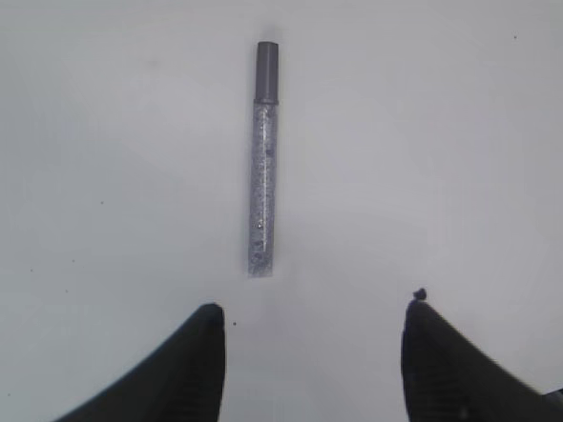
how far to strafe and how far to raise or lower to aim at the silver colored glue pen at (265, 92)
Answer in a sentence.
The move is 1.0 inches to the left and 1.8 inches up.
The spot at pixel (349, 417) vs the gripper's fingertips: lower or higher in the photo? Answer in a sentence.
The spot at pixel (349, 417) is lower in the photo.
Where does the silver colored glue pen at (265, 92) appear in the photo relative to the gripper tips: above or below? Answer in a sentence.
The silver colored glue pen at (265, 92) appears above the gripper tips in the photo.
